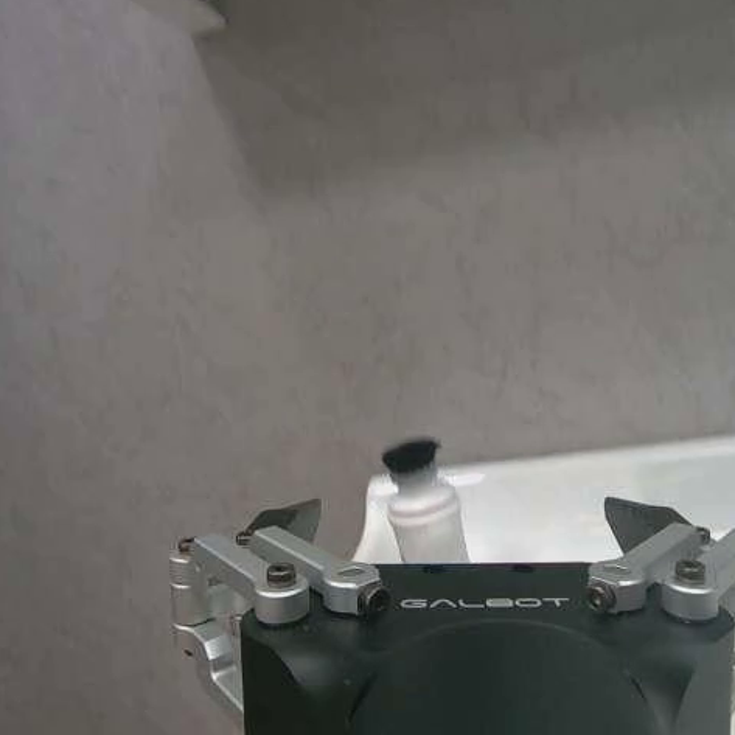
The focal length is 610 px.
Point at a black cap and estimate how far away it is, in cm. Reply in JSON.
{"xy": [411, 454], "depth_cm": 31.7}
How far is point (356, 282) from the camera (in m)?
0.474
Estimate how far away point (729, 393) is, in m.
0.450
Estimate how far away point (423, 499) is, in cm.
31.1
